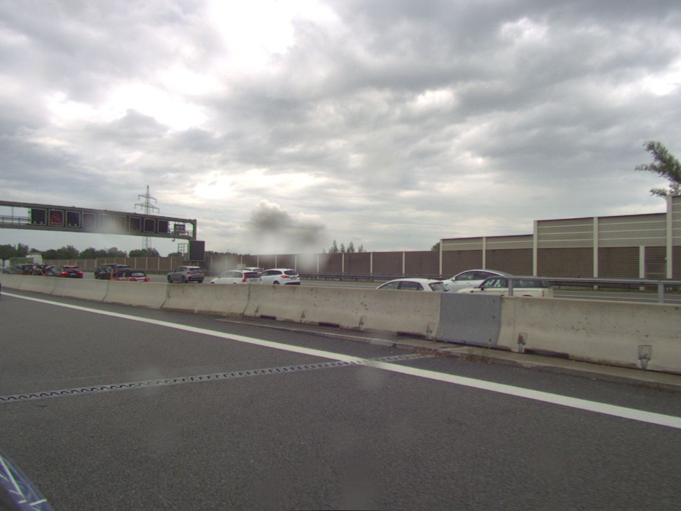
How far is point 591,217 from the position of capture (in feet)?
95.7

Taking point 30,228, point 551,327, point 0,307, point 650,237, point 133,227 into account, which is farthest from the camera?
point 133,227

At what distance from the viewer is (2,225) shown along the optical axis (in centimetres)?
4681

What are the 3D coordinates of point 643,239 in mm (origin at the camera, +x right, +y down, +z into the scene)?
(19399, -994, 27201)

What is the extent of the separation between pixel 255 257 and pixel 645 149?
1777 inches

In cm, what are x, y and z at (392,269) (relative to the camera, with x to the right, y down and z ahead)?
(502, 128, 4079)

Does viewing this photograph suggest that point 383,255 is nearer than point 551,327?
No

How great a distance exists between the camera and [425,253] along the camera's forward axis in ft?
126

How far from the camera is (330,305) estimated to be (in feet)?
29.5

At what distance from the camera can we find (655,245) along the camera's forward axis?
26.6m

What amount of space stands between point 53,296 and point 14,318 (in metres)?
8.92

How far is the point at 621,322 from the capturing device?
5.60 m

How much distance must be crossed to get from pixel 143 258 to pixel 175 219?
69.4ft

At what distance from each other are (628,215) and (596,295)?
26.9 meters

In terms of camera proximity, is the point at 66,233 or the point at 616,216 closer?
the point at 616,216

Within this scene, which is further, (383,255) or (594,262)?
(383,255)

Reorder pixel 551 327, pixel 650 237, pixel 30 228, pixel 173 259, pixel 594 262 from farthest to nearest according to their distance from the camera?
pixel 173 259, pixel 30 228, pixel 594 262, pixel 650 237, pixel 551 327

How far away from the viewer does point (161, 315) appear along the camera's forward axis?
11.5 m

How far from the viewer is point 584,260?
1155 inches

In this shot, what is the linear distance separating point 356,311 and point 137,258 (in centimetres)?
8065

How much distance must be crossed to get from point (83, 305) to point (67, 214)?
4409cm

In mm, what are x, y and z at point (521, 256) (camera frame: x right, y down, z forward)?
(13767, 35, 32394)

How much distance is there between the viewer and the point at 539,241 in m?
31.6
